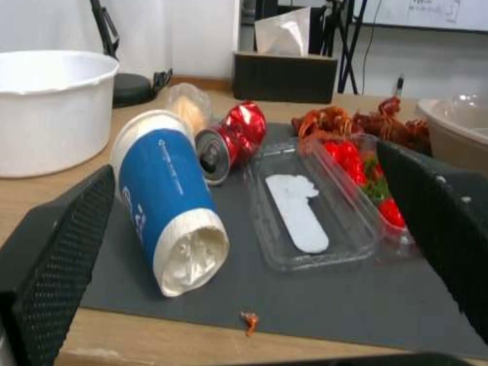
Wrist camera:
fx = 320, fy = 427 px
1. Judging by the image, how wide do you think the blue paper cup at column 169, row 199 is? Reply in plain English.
The physical width of the blue paper cup at column 169, row 199 comes out to 67 mm.
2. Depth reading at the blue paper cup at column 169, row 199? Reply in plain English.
Looking through the camera, the blue paper cup at column 169, row 199 is about 246 mm away.
